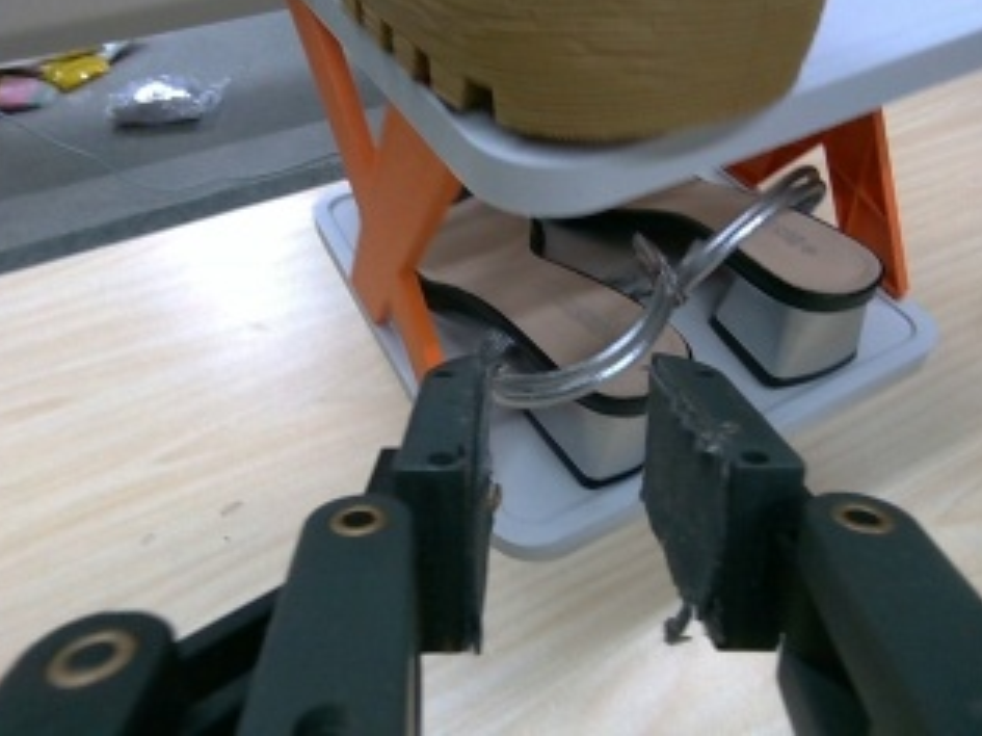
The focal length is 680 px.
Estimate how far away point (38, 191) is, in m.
1.580
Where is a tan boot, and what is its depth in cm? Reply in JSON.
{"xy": [593, 63], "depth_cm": 12.5}
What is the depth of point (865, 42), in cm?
16.3
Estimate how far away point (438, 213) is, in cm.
19.6
